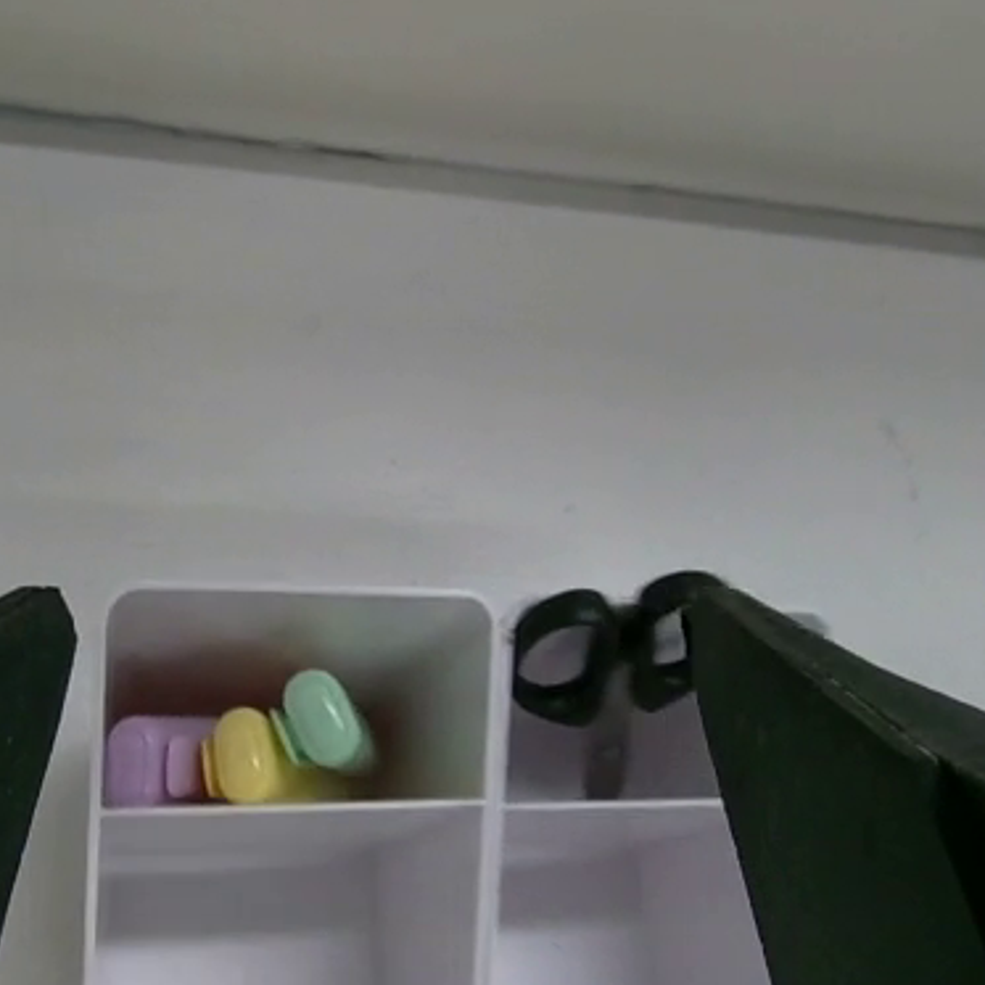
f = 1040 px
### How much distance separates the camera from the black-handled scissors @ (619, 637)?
26.6 centimeters

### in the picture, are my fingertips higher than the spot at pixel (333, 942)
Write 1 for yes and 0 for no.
1

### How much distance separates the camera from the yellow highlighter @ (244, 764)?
24.7 centimeters

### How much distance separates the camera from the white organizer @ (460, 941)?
26.3 centimeters

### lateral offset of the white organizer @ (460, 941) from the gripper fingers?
1.6 centimeters right

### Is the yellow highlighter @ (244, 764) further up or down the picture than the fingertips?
Down

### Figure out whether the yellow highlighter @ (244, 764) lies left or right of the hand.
Left

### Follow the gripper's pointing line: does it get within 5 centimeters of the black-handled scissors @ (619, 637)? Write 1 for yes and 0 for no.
0

